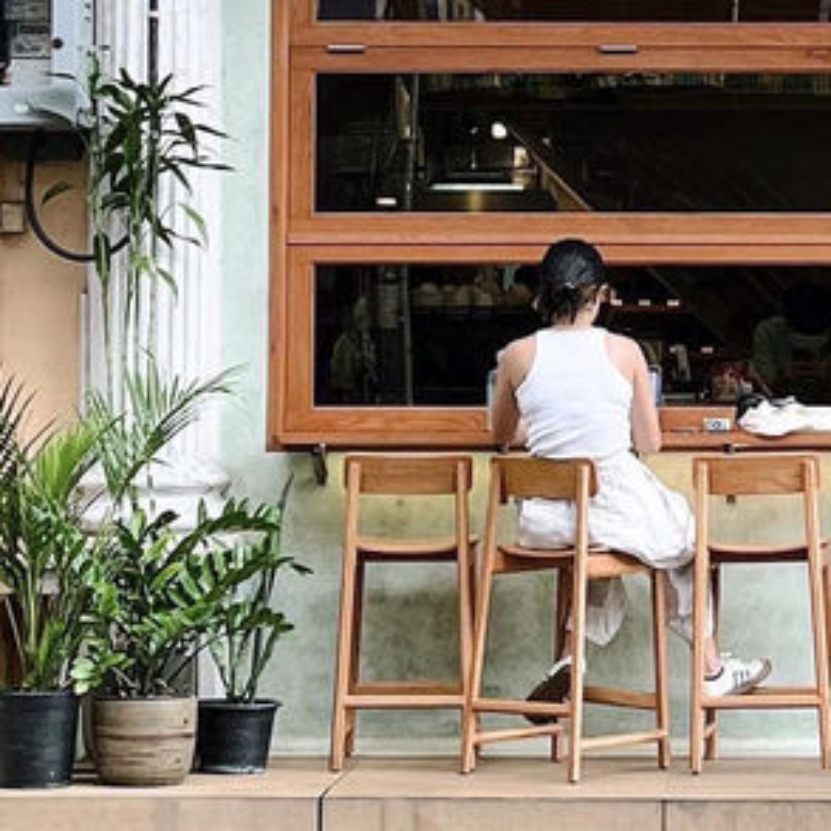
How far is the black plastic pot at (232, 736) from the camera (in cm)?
905.5
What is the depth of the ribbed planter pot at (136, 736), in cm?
871.9
